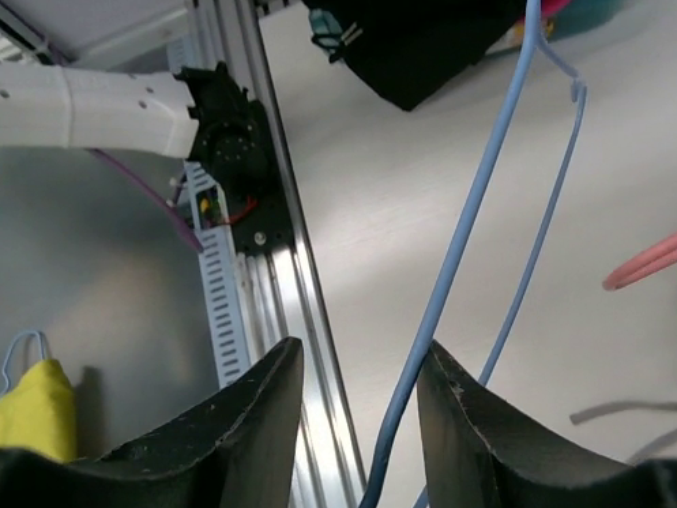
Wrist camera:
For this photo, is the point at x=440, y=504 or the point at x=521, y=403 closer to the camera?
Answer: point at x=440, y=504
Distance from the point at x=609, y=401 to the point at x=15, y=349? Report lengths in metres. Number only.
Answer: 0.676
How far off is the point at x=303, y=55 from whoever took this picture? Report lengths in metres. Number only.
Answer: 0.683
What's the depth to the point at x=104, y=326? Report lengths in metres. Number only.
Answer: 0.648
